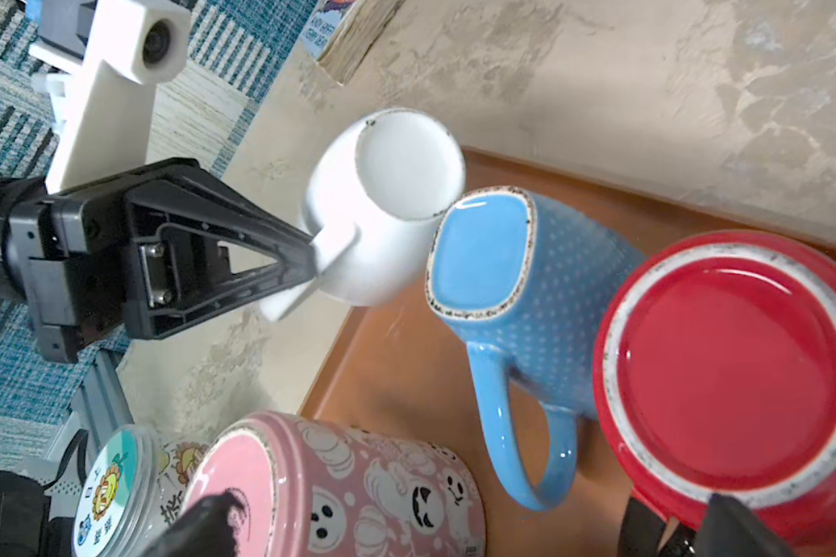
(1) To stack the red mug at (753, 387) on top of the blue mug at (527, 270), which way across the picture must the red mug at (753, 387) be moved, left or right?
(A) left (B) right
Solution: (A)
(2) Starting a slow downward pan at the top of the picture, which would a viewer see before the other: the red mug at (753, 387) or the white mug at (388, 179)?
(A) the white mug (B) the red mug
Solution: (A)
(3) To get the red mug at (753, 387) centred in the shot as soon as possible, should the camera turn right or left?
(A) right (B) left
Solution: (A)
(4) Ranked by vertical place in the image, with rank 1 nearest the top edge, which of the blue mug at (527, 270) or the red mug at (753, 387) has the higher-numbered rank?
(A) the red mug (B) the blue mug
Solution: (A)
(5) Suppose the robot spins its wrist half a turn around the camera's viewing axis. Would the white mug at (388, 179) then appear left or right of the blue mug at (527, 270)?
(A) left (B) right
Solution: (B)
